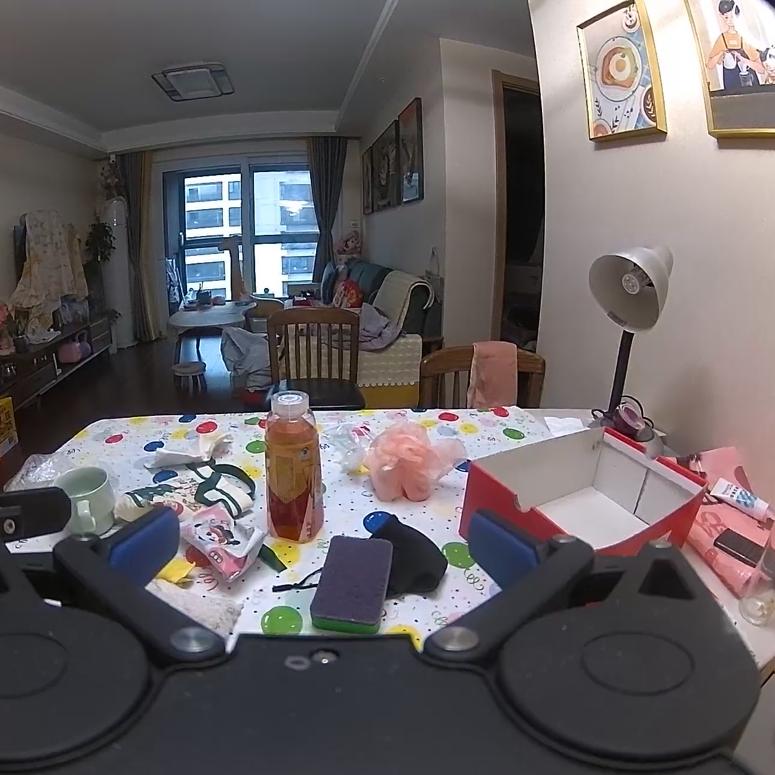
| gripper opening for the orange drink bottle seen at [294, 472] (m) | 0.064 |
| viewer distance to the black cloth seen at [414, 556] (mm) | 470 |
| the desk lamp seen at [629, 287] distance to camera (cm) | 57.0 |
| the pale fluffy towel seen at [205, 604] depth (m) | 0.418 |
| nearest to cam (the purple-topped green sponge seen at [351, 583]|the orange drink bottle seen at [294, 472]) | purple-topped green sponge |
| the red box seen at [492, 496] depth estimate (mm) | 470 |
